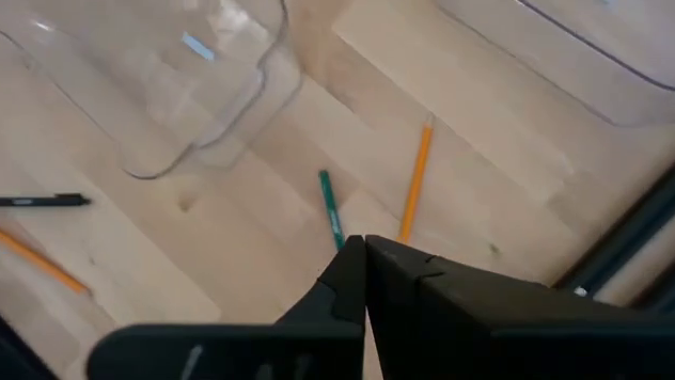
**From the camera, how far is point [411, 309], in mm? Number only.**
66

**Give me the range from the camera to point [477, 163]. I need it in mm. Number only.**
319

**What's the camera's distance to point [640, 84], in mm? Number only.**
300

